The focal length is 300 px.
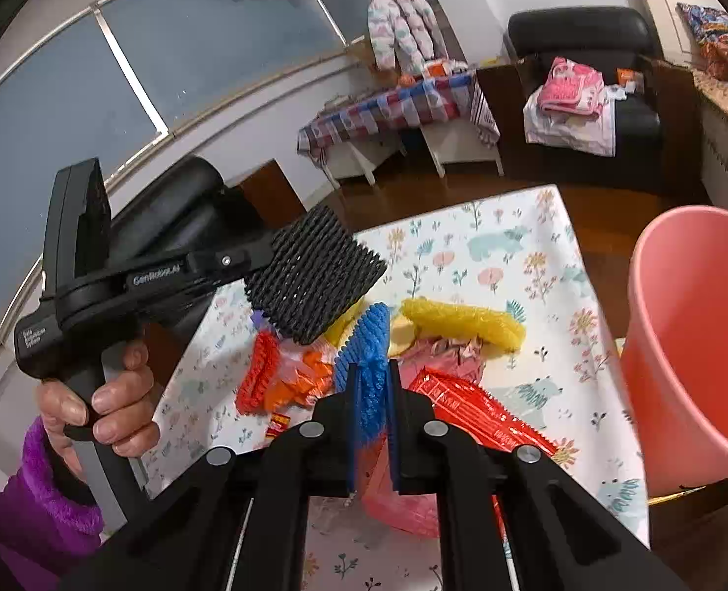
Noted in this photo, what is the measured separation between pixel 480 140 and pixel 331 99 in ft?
4.36

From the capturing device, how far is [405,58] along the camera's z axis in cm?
121.0

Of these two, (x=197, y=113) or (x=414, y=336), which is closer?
(x=414, y=336)

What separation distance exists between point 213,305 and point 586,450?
51.4 cm

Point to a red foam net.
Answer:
(257, 372)

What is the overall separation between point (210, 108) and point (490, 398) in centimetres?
190.2

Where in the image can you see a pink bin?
[689,343]

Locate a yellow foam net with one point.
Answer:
[463,321]

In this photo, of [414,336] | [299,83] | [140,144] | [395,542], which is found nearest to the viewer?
[395,542]

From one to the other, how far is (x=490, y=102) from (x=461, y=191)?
0.48m

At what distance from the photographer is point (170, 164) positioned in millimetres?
1287

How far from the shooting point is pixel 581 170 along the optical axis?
895mm

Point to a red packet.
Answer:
(473, 407)

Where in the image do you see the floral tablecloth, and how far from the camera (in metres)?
(518, 264), 0.243 metres

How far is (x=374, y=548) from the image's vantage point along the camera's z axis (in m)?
0.14

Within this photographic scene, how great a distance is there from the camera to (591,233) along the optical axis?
79.5 centimetres

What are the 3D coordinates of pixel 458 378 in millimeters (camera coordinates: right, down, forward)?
(54, 47, 162)

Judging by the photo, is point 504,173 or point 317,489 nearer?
point 317,489

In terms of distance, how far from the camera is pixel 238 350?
346mm

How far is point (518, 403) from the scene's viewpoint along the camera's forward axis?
6.53 inches

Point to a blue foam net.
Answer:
[368,358]

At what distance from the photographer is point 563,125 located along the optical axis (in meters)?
0.79

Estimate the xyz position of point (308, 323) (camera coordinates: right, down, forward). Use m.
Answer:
(-0.037, 0.019, 0.202)
